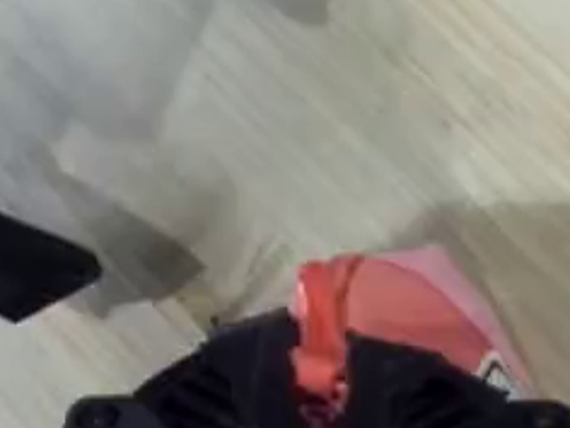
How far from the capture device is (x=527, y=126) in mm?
308

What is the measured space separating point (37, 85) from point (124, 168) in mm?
48

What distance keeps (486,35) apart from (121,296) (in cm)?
16.4

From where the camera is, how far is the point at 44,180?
13.64 inches

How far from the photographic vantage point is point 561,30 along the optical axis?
30.8cm

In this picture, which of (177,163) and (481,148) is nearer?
(481,148)

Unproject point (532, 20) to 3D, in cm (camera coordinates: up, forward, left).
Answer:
(6.7, 31.0, -8.6)

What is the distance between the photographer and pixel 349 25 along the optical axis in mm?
324

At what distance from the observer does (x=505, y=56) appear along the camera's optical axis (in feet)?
1.021

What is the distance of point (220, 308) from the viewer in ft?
1.075

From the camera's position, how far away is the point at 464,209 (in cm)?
31.1

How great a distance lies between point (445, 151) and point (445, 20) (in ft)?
0.151

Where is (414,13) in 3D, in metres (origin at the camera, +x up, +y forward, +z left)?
(0.071, 0.320, -0.046)

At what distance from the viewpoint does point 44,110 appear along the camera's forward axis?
34.8 cm

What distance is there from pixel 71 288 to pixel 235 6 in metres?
0.136

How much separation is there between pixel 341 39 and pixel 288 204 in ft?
0.204

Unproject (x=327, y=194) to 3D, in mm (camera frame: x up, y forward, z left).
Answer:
(7, 322, -16)

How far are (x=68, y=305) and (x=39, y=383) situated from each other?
32 mm

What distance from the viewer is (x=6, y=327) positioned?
13.63 inches
